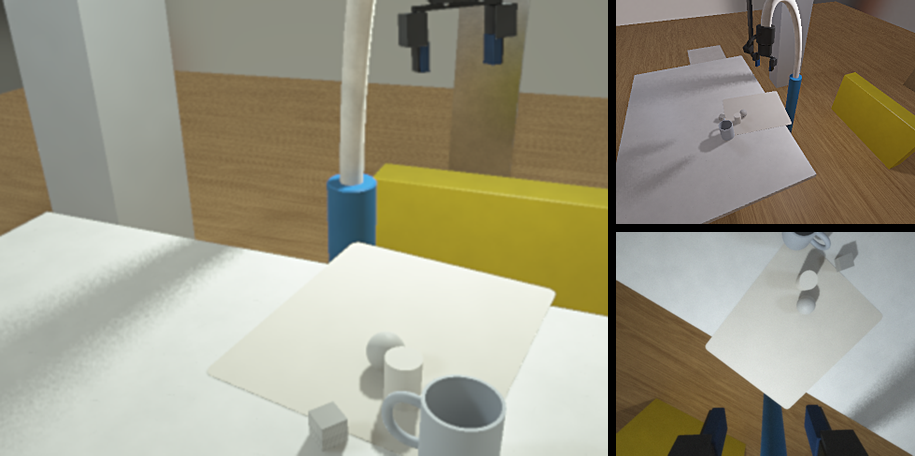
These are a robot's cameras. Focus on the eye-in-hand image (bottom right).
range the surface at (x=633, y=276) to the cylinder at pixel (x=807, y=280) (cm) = 40.2
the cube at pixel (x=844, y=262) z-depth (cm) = 35.2
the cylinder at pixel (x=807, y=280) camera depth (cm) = 34.1
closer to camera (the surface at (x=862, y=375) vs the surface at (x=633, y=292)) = surface at (x=862, y=375)
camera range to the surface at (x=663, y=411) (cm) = 130.3
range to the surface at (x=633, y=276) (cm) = 39.5
